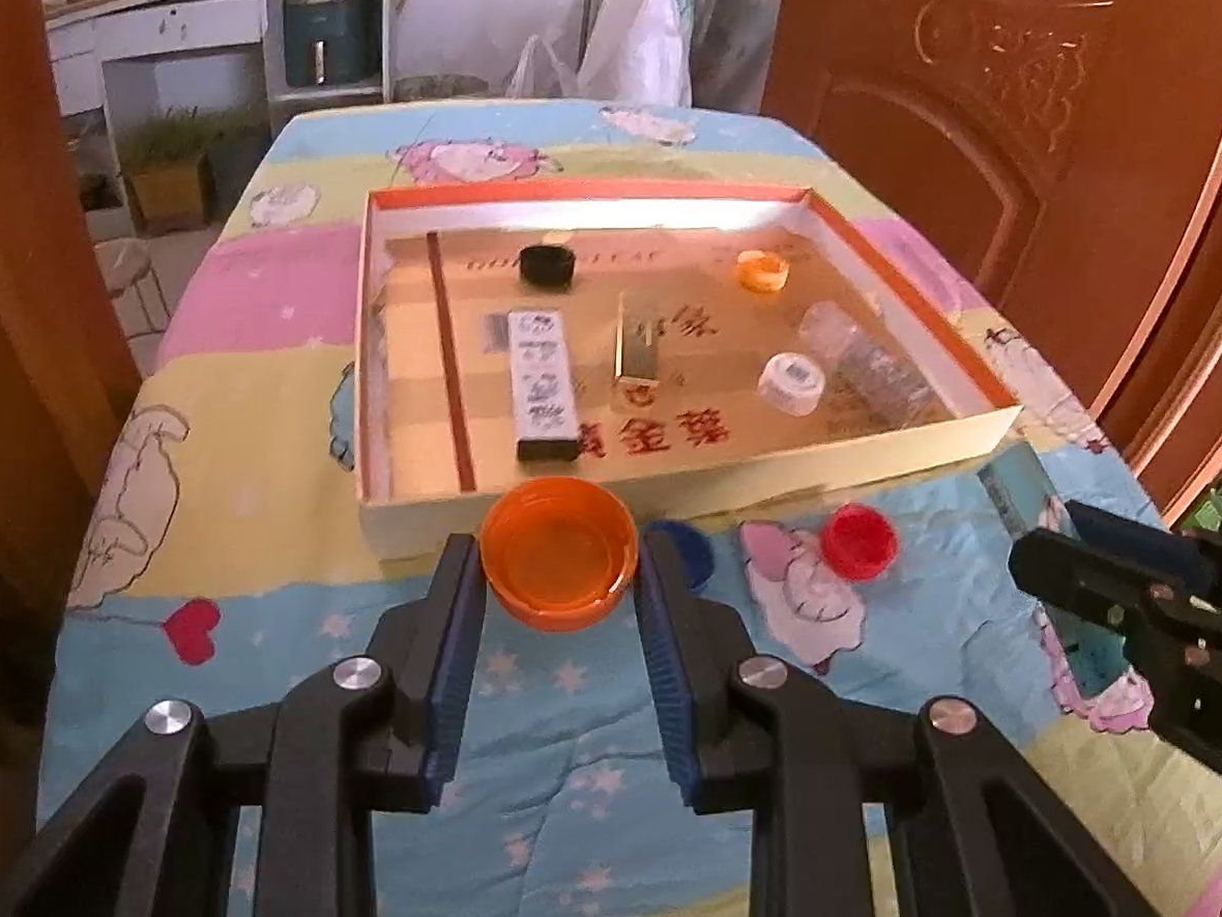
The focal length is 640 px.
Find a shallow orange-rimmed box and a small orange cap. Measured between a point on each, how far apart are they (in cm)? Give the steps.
Shallow orange-rimmed box: at (686, 447), depth: about 26.1 cm
Small orange cap: at (559, 540), depth: about 12.4 cm
Difference across the image: about 5.2 cm
Depth difference = 26.1 - 12.4 = 13.7 cm
Distance = sqrt(difference across the image^2 + depth difference^2) = sqrt(5.2^2 + 13.7^2) = 14.7 cm
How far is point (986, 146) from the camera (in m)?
0.606
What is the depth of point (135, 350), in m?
1.220
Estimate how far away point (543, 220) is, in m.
0.384
